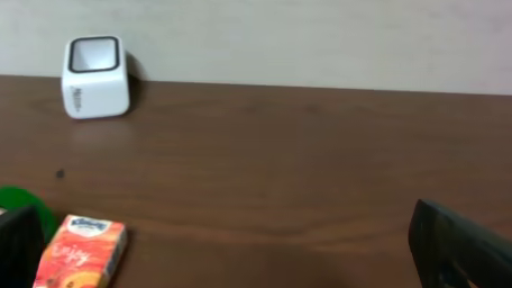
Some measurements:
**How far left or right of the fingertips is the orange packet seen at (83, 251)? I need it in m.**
left by 0.106 meters

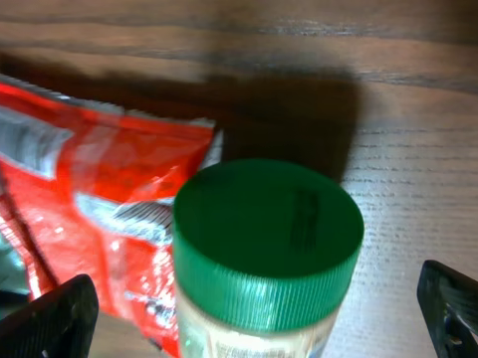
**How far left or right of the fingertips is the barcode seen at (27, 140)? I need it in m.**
left by 0.090 meters

